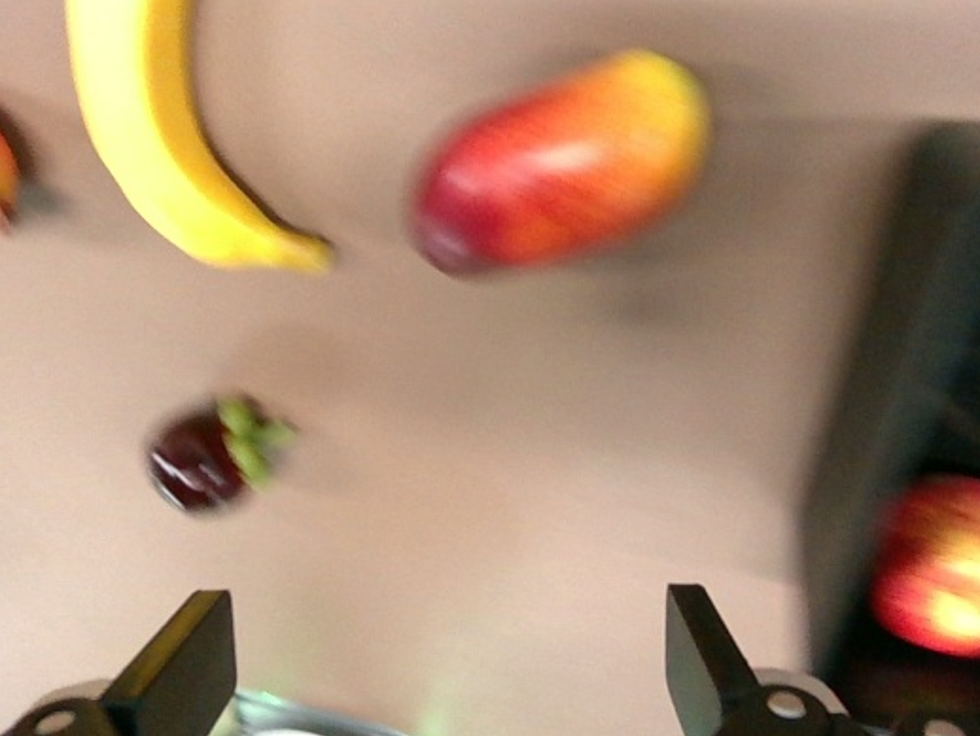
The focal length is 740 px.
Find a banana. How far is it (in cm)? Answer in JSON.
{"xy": [154, 91], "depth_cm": 31.0}
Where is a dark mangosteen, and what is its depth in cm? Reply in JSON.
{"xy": [212, 449], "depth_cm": 39.4}
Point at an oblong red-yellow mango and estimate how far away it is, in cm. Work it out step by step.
Location: (560, 161)
Opposite edges: (529, 96), (596, 248)
Span in pixels = sqrt((596 - 529)**2 + (248 - 96)**2) = 166 px
Actual span ~ 6.1 cm
Distance = focal length * actual span / span in pixels = 740 * 6.1 / 166 = 27.2 cm
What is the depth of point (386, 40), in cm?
30.1
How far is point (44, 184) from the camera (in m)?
0.38
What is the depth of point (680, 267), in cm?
32.5
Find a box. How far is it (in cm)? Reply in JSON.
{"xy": [873, 415], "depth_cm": 26.7}
